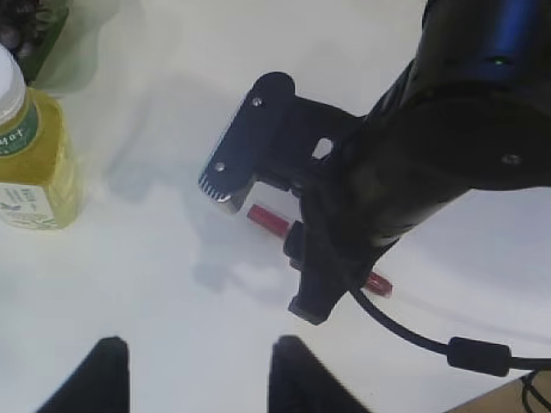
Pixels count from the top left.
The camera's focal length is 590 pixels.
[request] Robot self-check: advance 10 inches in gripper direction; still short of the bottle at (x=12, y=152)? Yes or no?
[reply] No.
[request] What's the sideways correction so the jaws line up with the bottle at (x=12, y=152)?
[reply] Best guess: 4.0 inches left.
